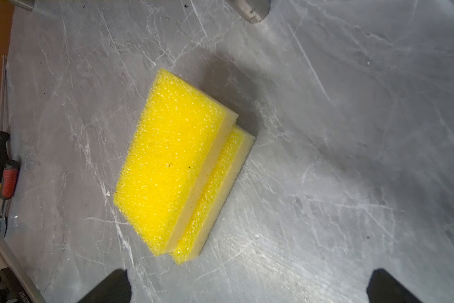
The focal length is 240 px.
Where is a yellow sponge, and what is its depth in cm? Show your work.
Pixel: (186, 124)
Edge pixels: (135, 228), (199, 91)
Size in pixels = √((199 − 135)² + (228 − 91)²) = 151 px
True size ≈ 11.3 cm
Depth = focal length × true size ÷ size in pixels = 240 × 11.3 ÷ 151 = 18.0 cm
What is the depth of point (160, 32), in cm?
24.4
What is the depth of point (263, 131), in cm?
18.3
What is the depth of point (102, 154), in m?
0.289
